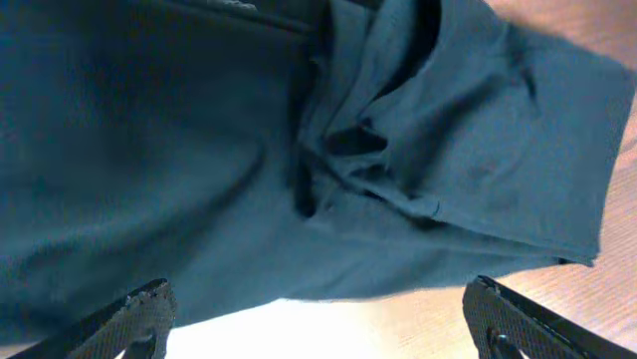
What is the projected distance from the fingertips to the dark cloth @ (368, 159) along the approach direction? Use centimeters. 8.5 cm
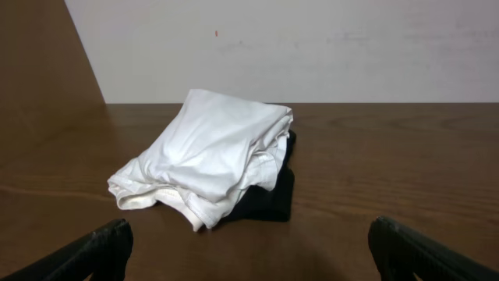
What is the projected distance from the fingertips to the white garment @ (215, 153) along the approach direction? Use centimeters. 19.7 cm
